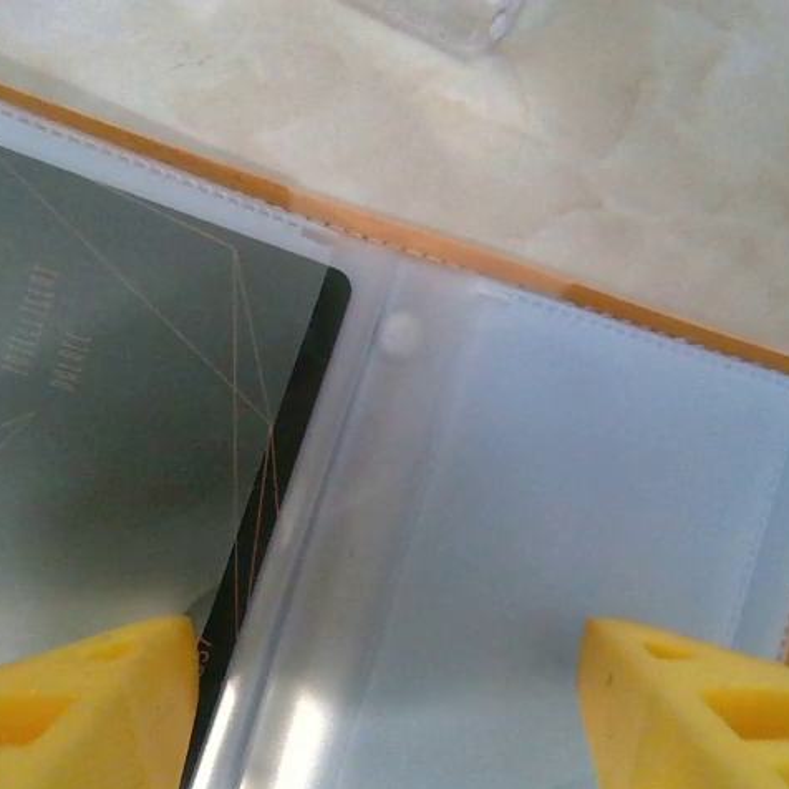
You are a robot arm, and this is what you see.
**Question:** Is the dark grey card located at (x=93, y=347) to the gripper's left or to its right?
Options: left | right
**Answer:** left

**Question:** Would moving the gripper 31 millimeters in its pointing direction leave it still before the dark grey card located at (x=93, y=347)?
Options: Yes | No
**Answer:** No

